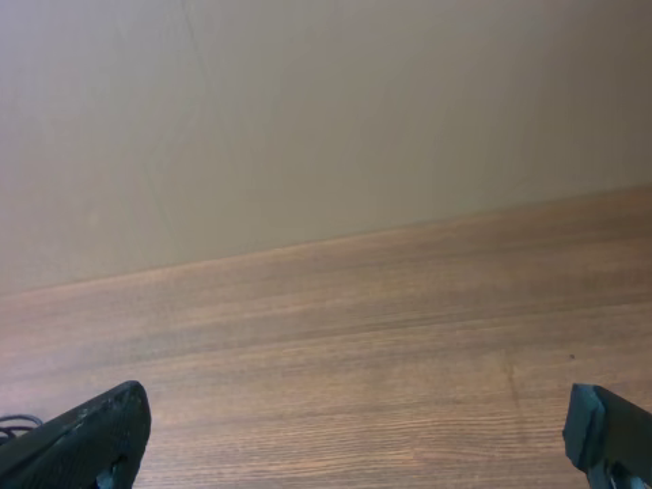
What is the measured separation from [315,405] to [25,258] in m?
0.608

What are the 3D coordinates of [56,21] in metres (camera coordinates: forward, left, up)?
(0.562, 0.326, 0.272)

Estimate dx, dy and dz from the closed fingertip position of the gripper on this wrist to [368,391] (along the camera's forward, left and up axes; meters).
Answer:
(0.256, -0.026, -0.083)

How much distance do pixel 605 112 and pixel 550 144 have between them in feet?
0.241

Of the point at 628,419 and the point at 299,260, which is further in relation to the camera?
the point at 299,260

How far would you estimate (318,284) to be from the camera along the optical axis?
529 mm

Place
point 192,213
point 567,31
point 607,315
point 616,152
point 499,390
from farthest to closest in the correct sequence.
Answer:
point 192,213
point 616,152
point 567,31
point 607,315
point 499,390

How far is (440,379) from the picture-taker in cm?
34.1

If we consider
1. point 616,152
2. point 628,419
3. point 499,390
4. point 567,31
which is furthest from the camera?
point 616,152

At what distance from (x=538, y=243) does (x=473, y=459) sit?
0.295 m

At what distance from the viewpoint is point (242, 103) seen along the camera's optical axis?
57.7 cm

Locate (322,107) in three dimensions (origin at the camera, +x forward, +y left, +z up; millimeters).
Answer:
(565, 3, 174)

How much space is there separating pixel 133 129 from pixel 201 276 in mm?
217

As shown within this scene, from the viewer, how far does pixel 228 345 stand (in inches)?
18.17

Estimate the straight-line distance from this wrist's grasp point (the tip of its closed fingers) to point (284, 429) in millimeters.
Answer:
269

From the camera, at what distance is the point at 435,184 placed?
59.0 cm

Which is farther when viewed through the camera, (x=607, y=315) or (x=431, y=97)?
(x=431, y=97)

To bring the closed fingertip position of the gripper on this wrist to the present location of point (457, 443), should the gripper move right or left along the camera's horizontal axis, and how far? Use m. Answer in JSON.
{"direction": "right", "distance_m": 0.079}

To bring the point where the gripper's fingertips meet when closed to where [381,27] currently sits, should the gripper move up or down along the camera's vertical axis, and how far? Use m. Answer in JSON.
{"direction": "up", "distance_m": 0.290}

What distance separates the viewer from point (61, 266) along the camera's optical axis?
28.76 inches

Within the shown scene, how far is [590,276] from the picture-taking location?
40.6 cm

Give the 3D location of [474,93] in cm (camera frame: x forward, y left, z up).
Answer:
(53.1, -18.5, 18.8)

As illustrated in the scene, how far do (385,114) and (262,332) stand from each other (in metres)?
0.307

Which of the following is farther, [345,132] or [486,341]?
[345,132]

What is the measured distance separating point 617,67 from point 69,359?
72.3 cm

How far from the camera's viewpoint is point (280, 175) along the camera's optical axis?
614mm

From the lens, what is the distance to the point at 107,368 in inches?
18.98
